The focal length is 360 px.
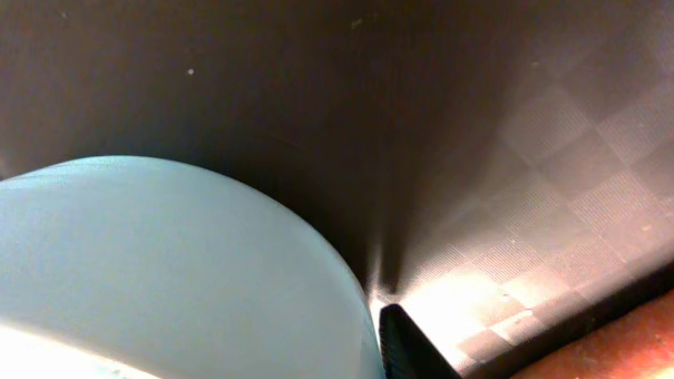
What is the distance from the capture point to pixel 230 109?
0.072 meters

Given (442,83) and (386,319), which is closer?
(442,83)

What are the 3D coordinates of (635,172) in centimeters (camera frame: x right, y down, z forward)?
(5.8, -0.3, 6.9)

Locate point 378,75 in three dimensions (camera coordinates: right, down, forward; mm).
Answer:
(7, -20, 65)

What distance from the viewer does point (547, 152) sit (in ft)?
0.225

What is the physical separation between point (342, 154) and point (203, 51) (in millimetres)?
32

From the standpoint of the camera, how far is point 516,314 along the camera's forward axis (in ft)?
0.317

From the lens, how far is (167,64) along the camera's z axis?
0.225 ft

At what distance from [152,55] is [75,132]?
2.9 cm

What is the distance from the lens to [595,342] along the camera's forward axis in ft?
0.308

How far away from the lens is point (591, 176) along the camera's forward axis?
0.231 feet

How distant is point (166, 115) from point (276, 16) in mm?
31

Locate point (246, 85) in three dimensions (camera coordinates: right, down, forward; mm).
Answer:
(-17, -20, 69)

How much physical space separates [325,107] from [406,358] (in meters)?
0.049

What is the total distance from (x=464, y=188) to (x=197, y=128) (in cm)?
5.7

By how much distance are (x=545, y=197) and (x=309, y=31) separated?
58mm

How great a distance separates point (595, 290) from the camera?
0.289 feet

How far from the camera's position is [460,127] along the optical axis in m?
0.068

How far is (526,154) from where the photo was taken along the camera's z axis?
0.227 ft

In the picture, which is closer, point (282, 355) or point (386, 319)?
point (282, 355)
